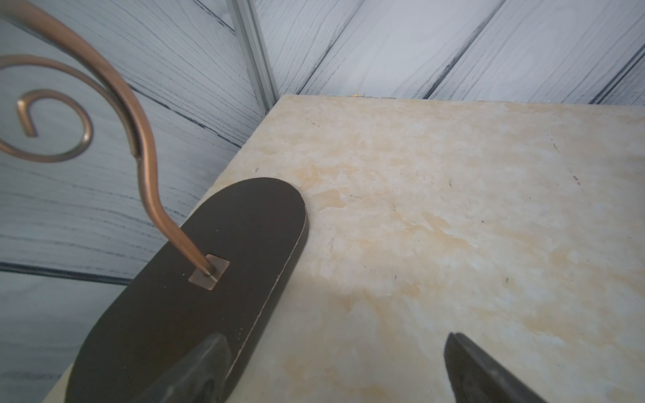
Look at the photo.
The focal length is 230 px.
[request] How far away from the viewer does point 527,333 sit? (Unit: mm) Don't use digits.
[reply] one hundred fifty-three millimetres
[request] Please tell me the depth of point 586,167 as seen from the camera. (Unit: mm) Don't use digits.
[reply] two hundred thirty-six millimetres
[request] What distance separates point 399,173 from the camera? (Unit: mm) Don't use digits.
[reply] two hundred fifty-five millimetres
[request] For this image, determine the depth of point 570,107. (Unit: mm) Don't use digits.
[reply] two hundred ninety-nine millimetres
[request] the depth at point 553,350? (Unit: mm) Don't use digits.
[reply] one hundred forty-six millimetres
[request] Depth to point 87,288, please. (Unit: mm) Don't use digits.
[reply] two hundred twenty-three millimetres
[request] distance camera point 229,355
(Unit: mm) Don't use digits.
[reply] ninety-eight millimetres
